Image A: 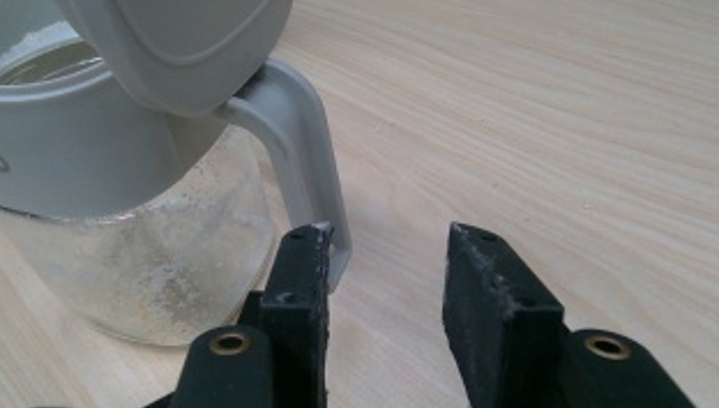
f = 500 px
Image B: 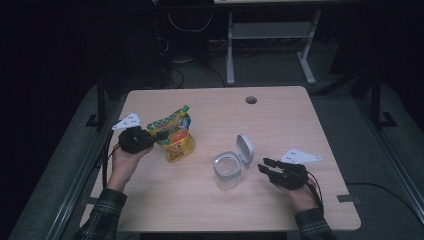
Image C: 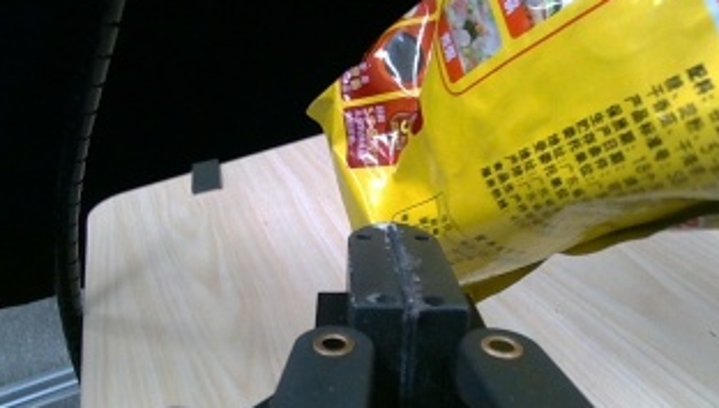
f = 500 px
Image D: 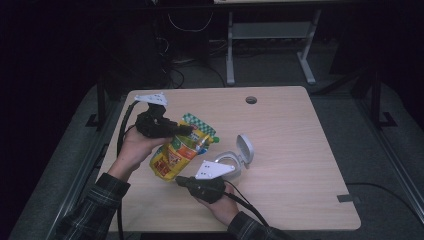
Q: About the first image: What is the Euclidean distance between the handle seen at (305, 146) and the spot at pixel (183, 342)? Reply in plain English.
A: Straight line: 89 millimetres.
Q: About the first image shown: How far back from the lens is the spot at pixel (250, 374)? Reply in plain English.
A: Estimated at 62 millimetres.
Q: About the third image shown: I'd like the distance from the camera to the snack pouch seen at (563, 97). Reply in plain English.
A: About 101 millimetres from the camera.
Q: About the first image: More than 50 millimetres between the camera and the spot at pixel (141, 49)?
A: Yes
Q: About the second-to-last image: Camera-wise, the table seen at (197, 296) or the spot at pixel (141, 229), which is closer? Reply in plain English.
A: Looks like the table seen at (197, 296).
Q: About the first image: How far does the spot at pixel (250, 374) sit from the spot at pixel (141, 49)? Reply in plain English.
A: About 60 millimetres, straight-line.
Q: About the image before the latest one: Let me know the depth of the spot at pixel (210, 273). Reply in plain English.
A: About 276 millimetres.
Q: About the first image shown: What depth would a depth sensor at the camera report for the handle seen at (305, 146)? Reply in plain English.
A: Around 131 millimetres.
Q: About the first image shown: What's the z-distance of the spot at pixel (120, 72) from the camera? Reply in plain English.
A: 88 millimetres, roughly.
